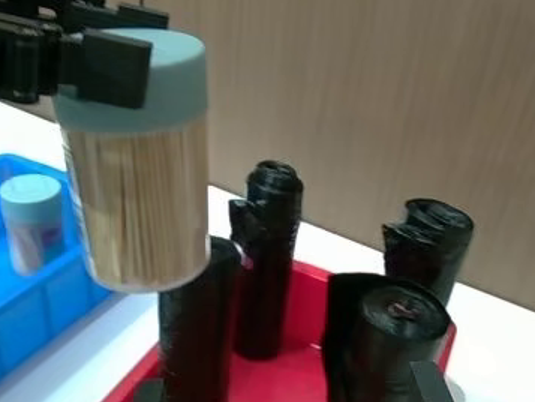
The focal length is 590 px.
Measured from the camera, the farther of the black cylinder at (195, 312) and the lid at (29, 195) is the lid.
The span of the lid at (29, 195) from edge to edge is 0.05 metres.
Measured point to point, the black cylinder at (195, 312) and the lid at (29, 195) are 0.25 metres apart.
